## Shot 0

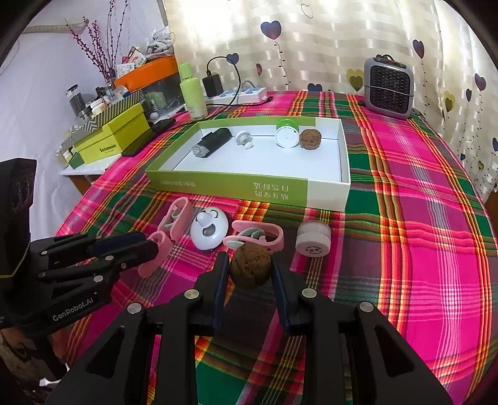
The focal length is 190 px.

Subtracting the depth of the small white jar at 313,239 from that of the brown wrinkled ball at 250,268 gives -2 cm.
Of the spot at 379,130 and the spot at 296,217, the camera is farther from the spot at 379,130.
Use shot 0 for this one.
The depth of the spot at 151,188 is 26 cm.
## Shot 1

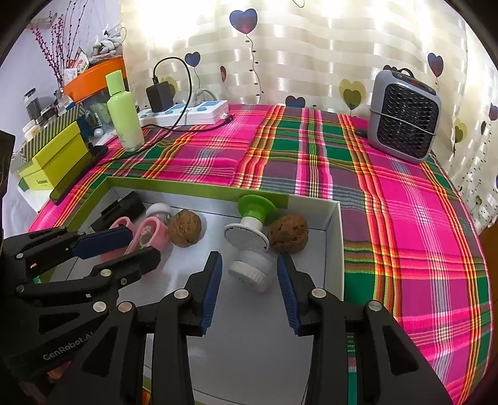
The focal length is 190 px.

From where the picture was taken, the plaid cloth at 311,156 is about 23 cm away.
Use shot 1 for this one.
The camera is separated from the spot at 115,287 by 8 cm.
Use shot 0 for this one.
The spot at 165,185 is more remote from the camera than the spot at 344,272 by 10 cm.
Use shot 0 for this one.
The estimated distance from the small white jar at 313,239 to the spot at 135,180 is 30 cm.
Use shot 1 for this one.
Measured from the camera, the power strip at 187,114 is 32 cm away.
